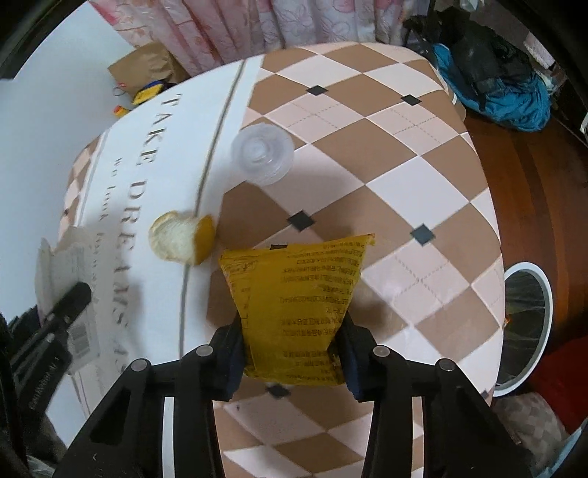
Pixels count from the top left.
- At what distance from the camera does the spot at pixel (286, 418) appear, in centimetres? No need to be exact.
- roughly 13 cm
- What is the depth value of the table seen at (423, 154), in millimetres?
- roughly 136 mm
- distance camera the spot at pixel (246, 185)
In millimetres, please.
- roughly 159 mm
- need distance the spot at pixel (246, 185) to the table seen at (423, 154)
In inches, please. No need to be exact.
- roughly 5 in
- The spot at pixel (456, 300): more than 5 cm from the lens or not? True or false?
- true
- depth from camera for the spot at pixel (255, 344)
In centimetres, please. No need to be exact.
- roughly 9 cm
